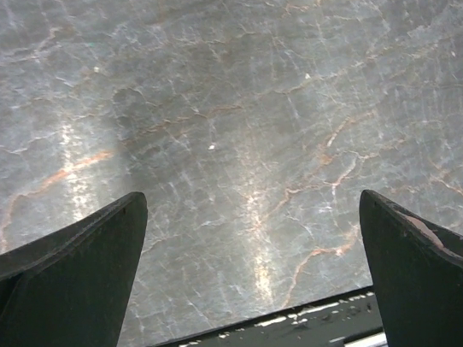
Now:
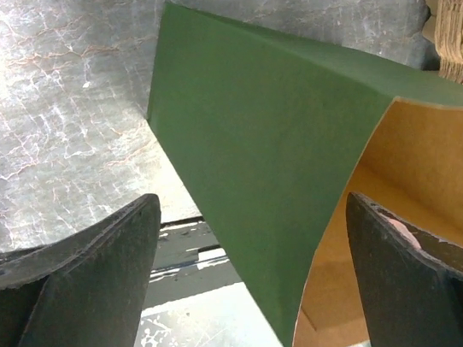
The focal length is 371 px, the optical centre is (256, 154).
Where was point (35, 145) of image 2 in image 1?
[165, 217]
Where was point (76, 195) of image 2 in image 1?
[206, 273]
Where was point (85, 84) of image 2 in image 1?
[211, 145]
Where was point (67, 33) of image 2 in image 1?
[192, 96]
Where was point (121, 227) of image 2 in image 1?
on the gripper
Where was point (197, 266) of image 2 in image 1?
out of view
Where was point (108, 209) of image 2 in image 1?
[239, 290]
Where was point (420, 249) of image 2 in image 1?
on the gripper
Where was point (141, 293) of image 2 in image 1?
on the gripper
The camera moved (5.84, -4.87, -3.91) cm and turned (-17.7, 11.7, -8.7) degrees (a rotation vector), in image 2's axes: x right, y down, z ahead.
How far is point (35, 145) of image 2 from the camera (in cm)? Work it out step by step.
In image 1: (165, 217)
Lens distortion: small
Corrected for the turn = (165, 217) rotated by (17.7, -11.7, 8.7) degrees = (78, 80)
Disparity in y = 80 - 145 = -65 px
Pixels from centre = 80 - 154 = -74 px
Depth = (focal length * move down - pixels from centre * move ahead) / disparity = (371 * (-4.87) - (-74) * (-3.91)) / (-65) = (-1806.77 - 289.34) / (-65) = -2096.11 / (-65) = 32.2 cm
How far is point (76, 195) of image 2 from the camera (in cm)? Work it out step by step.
In image 1: (206, 273)
Lens distortion: small
Corrected for the turn = (206, 273) rotated by (17.7, -11.7, 8.7) degrees = (120, 143)
Disparity in y = 143 - 195 = -52 px
Pixels from centre = 143 - 154 = -11 px
Depth = (focal length * move down - pixels from centre * move ahead) / disparity = (371 * (-4.87) - (-11) * (-3.91)) / (-52) = (-1806.77 - 43.01) / (-52) = -1849.78 / (-52) = 35.6 cm
